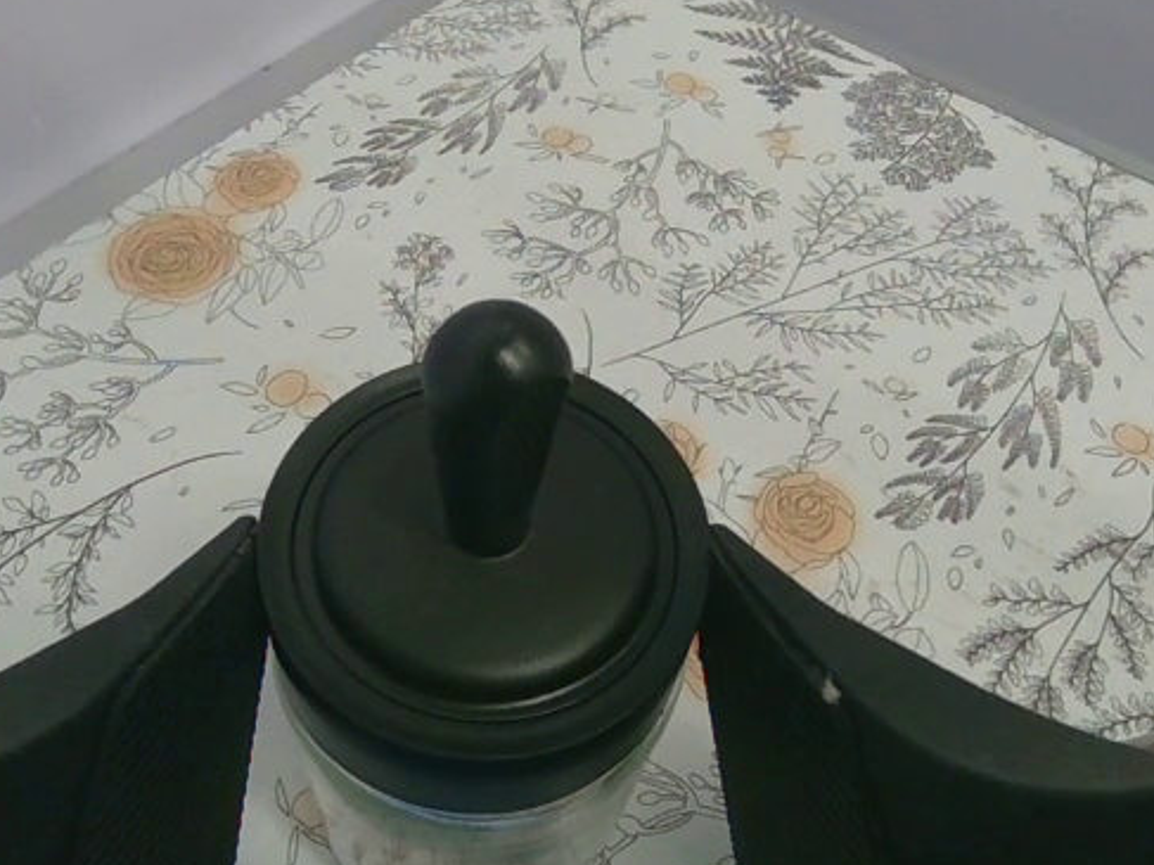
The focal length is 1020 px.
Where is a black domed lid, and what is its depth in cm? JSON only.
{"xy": [482, 510], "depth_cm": 12.1}
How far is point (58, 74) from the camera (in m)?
0.329
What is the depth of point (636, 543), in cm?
13.3
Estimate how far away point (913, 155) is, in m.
0.362
